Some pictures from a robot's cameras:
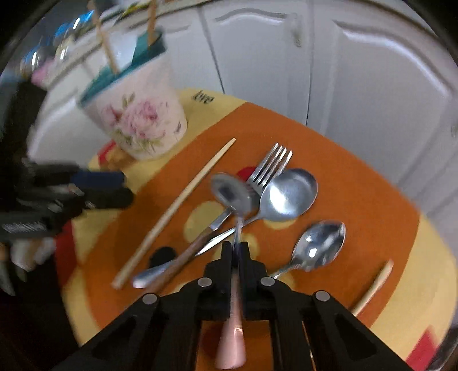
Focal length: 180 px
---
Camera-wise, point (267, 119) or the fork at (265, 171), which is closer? The fork at (265, 171)
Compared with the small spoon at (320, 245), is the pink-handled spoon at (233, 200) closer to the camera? No
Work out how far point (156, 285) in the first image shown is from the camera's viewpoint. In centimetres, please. 12.6 cm
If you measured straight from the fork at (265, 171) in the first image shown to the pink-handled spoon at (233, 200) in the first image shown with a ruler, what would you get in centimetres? 4.0 cm
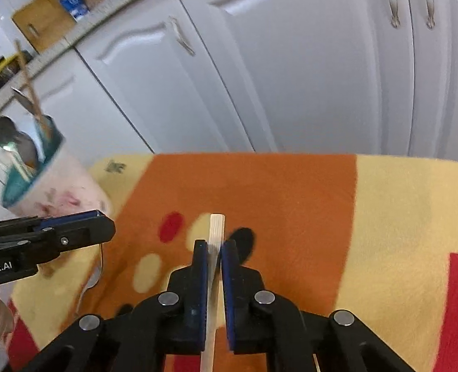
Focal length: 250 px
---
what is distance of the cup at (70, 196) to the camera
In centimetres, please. 24.6 cm
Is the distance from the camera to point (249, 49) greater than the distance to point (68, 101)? No
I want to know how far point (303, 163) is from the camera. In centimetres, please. 23.9 cm
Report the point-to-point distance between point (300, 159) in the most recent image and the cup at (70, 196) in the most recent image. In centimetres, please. 25.0 cm
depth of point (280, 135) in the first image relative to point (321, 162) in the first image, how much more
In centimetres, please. 2.6 cm
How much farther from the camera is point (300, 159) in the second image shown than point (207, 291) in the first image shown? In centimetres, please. 16.9 cm
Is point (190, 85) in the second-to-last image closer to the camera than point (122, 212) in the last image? No
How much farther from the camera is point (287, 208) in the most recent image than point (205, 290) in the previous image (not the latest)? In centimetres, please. 14.1 cm
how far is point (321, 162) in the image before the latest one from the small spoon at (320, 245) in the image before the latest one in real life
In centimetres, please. 8.7 cm
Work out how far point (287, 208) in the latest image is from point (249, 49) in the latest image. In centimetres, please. 41.2 cm
